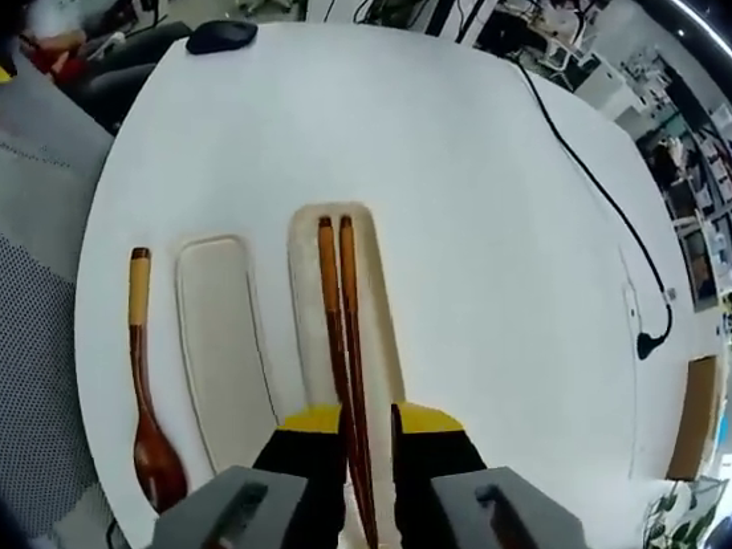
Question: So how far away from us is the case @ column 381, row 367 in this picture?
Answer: 16.0 cm

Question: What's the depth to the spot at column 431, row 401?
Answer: 16.7 cm

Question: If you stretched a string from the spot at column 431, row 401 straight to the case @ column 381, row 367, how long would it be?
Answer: 4.4 cm

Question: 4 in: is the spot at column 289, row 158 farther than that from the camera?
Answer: yes

